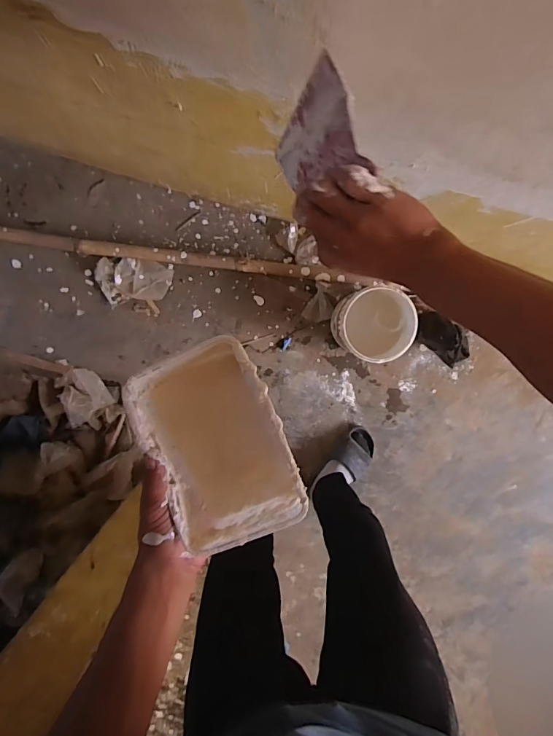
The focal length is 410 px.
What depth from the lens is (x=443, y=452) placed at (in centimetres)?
118.4

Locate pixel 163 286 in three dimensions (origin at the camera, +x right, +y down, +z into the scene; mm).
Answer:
(-309, -225, 1110)

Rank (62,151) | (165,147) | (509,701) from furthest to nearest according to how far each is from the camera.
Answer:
(509,701) → (62,151) → (165,147)

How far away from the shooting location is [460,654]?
3.996 feet

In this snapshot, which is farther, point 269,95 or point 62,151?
point 62,151

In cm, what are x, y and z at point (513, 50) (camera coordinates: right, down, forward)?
(19.8, -26.6, 33.9)

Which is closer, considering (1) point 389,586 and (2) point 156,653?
(2) point 156,653

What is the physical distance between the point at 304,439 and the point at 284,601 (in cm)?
49.2

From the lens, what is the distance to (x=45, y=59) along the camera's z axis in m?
0.557

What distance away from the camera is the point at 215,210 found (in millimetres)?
1094

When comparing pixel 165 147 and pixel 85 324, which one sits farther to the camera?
pixel 85 324

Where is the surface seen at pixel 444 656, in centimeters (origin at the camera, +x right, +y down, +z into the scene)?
(49.8, 85.5, 120.1)

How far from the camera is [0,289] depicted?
43.14 inches

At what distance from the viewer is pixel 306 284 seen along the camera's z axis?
1.115m

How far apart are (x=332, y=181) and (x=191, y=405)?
0.240 metres

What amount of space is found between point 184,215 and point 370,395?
2.360ft

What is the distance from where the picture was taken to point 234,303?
1.126 meters

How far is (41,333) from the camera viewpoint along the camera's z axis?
1.107m

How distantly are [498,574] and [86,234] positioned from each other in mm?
1573

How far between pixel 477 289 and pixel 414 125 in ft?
0.867

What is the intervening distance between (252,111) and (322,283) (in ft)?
1.899

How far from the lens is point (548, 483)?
1.242 meters

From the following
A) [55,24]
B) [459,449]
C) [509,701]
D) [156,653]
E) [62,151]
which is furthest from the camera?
[509,701]
